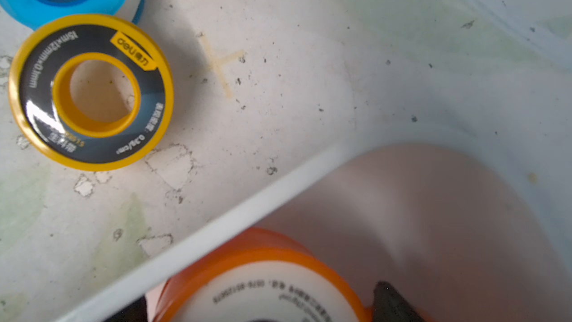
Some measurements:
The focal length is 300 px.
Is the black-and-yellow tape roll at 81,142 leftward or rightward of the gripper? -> Confirmed: left.
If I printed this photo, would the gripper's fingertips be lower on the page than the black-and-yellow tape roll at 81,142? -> Yes.
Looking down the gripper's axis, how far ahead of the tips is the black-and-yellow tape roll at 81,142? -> Approximately 35 millimeters.
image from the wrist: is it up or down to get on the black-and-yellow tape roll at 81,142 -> Up, toward the black-and-yellow tape roll at 81,142.
